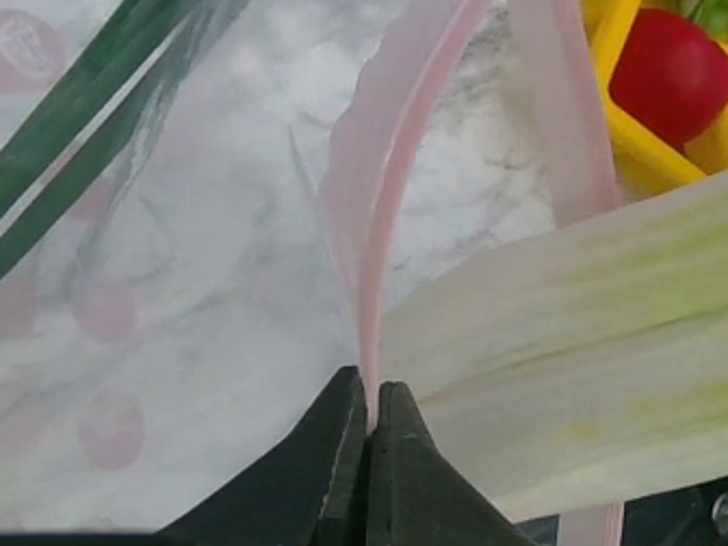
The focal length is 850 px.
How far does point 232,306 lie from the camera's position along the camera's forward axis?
0.402 metres

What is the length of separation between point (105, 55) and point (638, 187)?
0.301 meters

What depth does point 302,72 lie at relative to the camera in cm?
41.3

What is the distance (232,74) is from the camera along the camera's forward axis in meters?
0.397

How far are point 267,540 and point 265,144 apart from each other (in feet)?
1.121

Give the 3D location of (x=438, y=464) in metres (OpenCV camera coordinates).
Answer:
(0.009, 0.023, 0.099)

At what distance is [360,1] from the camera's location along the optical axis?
425 mm

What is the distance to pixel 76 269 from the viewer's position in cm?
36.9

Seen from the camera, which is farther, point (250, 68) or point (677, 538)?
point (677, 538)

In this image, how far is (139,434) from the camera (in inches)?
15.13

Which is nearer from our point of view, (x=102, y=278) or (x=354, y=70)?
(x=102, y=278)

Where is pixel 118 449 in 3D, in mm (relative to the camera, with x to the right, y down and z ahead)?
(-109, 79, 381)

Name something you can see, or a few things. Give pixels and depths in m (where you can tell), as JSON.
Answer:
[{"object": "zipper", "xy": [443, 44]}, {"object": "zip-top bag", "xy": [29, 261], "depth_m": 0.361}]

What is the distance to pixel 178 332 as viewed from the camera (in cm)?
39.1

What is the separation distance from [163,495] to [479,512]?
33.2cm

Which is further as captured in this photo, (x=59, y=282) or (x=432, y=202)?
(x=432, y=202)

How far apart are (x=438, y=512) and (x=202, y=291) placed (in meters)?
0.322

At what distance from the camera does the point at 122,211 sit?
1.238 feet
